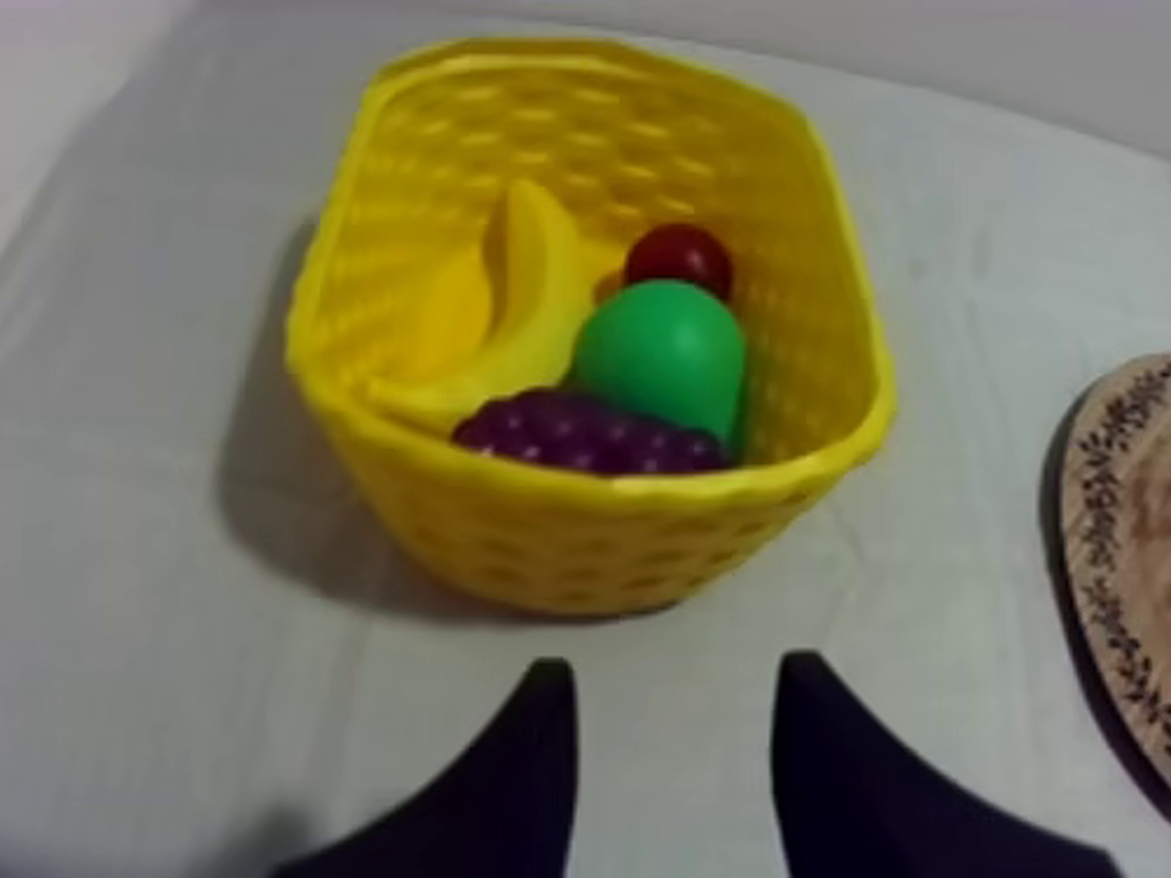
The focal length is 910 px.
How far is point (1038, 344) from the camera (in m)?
0.44
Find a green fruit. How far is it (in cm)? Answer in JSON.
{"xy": [660, 349], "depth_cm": 32.3}
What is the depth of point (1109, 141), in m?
0.57
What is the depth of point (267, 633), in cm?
29.5
